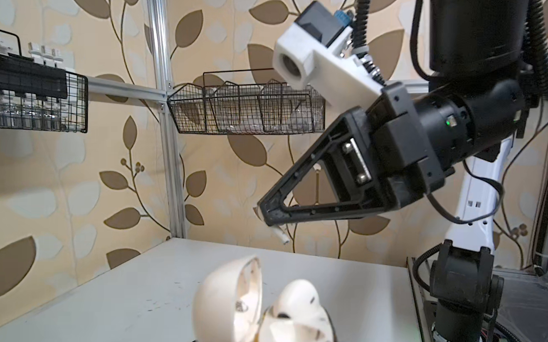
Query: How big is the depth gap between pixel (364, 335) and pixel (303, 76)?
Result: Approximately 22.0 centimeters
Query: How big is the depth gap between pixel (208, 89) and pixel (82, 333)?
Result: Approximately 36.6 centimeters
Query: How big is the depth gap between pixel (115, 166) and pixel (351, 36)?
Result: Approximately 55.3 centimeters
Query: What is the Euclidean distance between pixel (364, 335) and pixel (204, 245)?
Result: Approximately 53.4 centimeters
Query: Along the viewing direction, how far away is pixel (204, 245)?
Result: Approximately 82.5 centimeters
